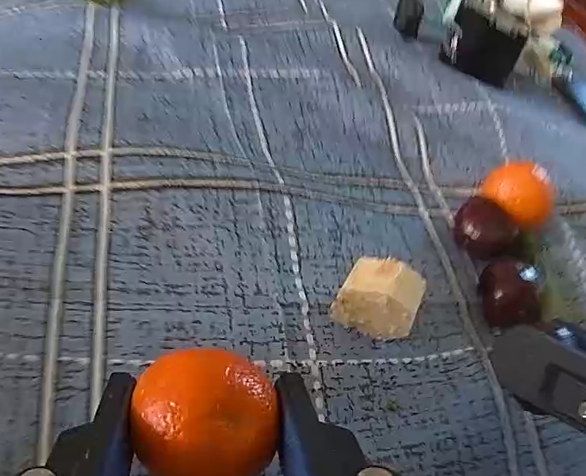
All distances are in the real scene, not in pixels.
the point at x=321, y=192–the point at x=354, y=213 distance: 0.6 inches.
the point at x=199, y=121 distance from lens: 8.4 inches.
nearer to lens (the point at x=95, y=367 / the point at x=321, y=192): The point at x=95, y=367.
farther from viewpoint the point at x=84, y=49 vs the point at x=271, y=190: The point at x=84, y=49.
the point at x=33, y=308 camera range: 5.4 inches.
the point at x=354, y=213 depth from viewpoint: 8.0 inches.
